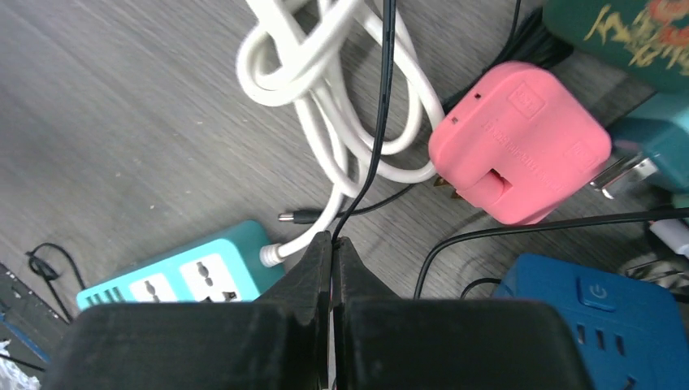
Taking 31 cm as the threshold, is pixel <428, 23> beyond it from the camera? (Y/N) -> N.
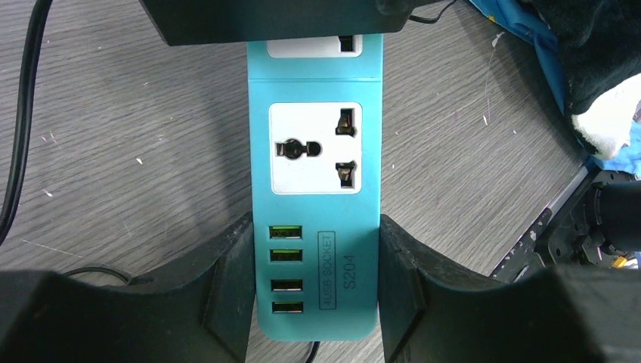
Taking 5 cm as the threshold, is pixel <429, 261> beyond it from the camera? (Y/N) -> Y.
